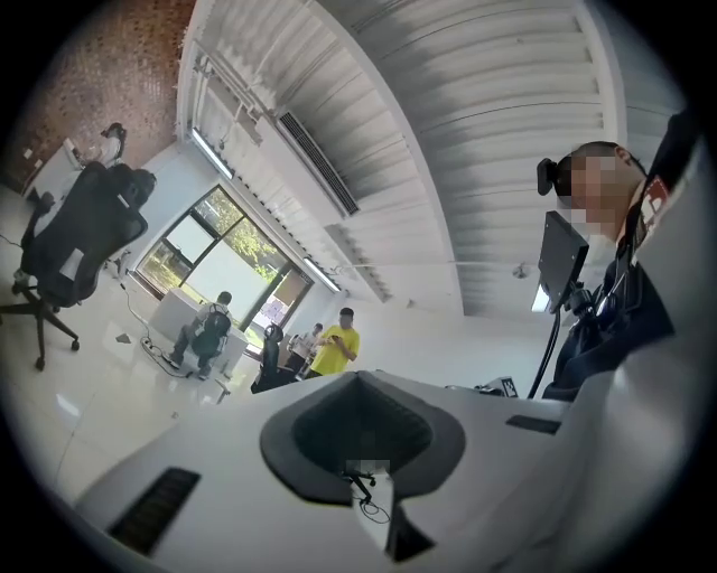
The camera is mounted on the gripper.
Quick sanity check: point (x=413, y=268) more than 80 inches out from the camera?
yes
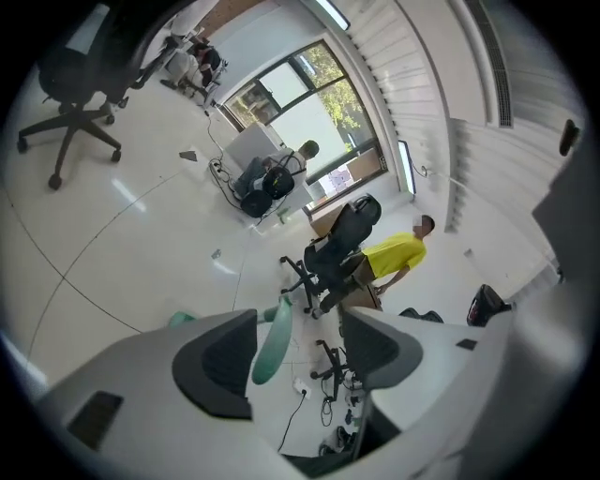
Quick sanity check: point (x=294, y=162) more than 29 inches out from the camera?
yes
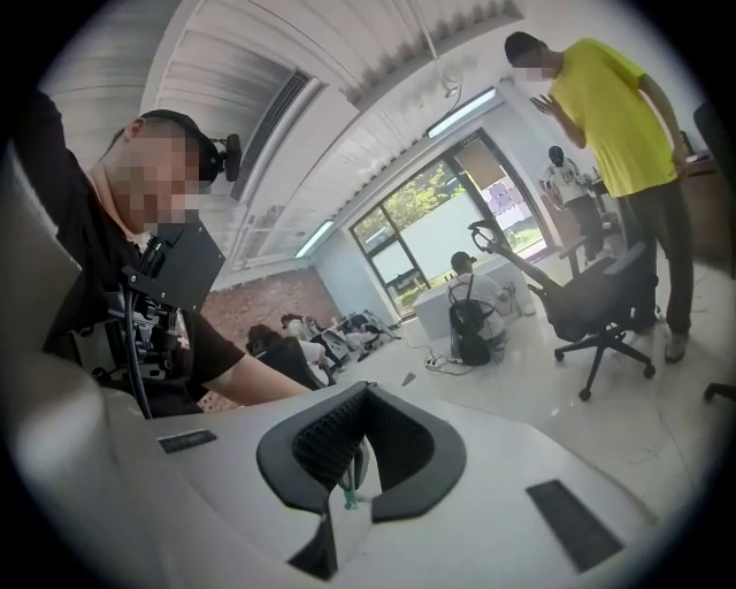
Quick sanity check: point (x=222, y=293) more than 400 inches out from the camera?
no
